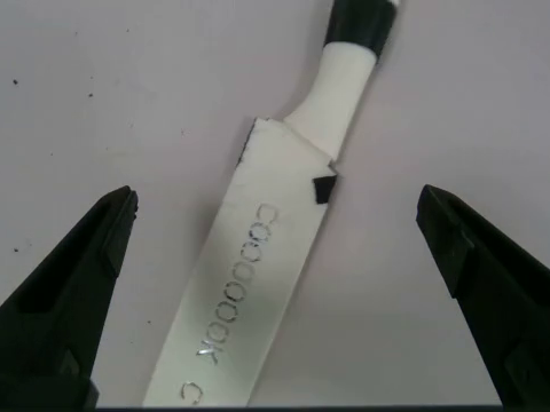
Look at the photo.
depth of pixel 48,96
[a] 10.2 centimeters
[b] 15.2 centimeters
b

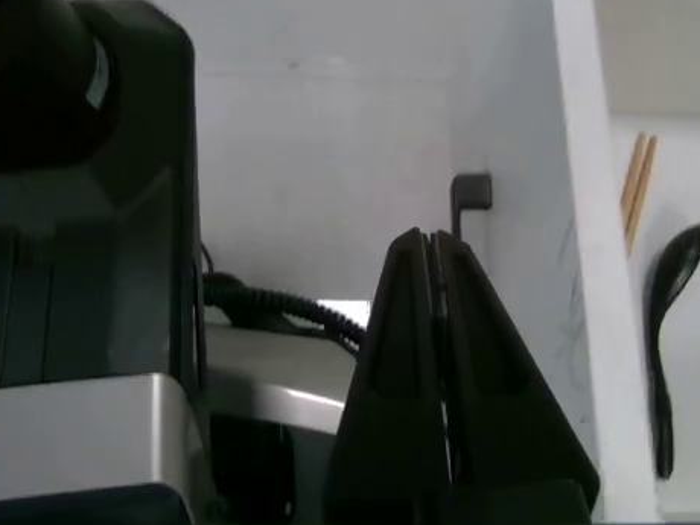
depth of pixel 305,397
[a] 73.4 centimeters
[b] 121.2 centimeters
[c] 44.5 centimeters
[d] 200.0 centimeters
c

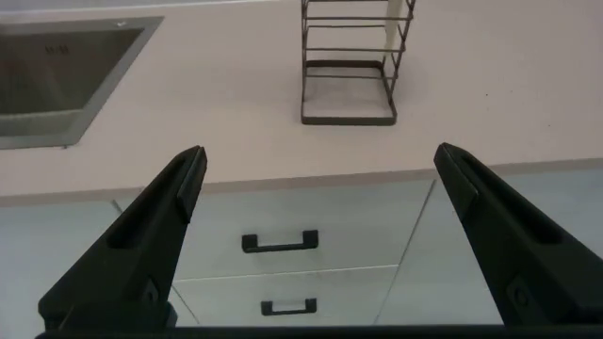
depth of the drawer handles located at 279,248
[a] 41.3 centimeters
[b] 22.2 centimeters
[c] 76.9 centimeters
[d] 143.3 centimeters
a

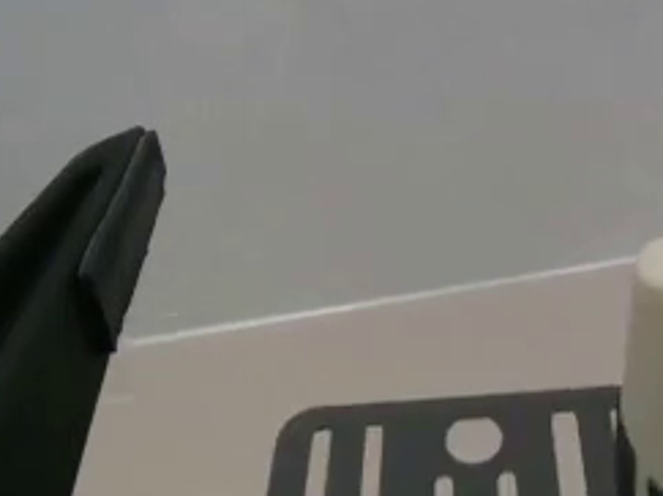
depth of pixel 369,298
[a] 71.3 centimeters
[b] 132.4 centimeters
a

